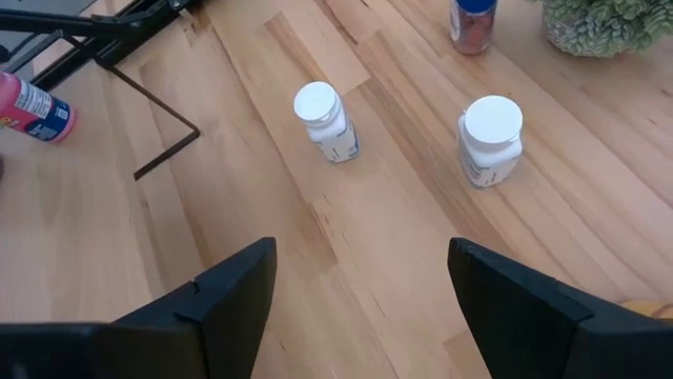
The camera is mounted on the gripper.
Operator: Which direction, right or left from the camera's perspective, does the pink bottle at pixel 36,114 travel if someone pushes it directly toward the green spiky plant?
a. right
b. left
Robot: a.
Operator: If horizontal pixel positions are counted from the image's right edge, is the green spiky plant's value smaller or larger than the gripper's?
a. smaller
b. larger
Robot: a.
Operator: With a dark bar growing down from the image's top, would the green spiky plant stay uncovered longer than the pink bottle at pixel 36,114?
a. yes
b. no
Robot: b.
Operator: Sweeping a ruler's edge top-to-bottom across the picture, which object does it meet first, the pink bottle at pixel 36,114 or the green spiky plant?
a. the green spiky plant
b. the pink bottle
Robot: a.
